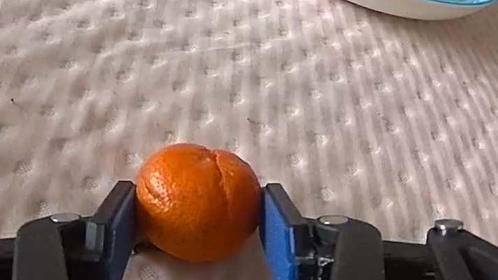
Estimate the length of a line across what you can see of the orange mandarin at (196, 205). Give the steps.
Real size ≈ 3.2 cm
Opposite edges: (191, 261), (202, 146)
Size in pixels = √((202 - 191)² + (261 - 146)²) = 116 px
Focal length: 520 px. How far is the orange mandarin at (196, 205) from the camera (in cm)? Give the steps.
Depth = focal length · real size / size in pixels = 520 · 3.2 / 116 = 14.3 cm
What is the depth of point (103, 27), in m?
0.245
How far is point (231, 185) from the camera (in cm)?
13.6
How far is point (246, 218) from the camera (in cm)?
13.6
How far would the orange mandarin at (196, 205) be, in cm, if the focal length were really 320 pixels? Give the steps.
Depth = focal length · real size / size in pixels = 320 · 3.2 / 116 = 8.8 cm
